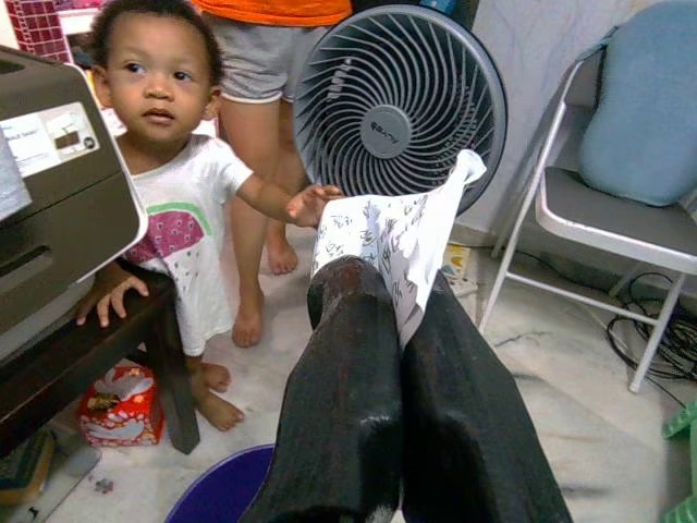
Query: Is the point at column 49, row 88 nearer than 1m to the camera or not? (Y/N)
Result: Y
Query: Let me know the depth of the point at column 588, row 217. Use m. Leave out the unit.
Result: 0.99
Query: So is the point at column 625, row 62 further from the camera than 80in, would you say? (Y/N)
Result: N
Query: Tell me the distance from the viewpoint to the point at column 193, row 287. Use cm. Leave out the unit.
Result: 68
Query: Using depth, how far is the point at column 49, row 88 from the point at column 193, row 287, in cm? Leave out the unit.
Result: 33
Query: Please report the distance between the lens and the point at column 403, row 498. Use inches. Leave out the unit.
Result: 3
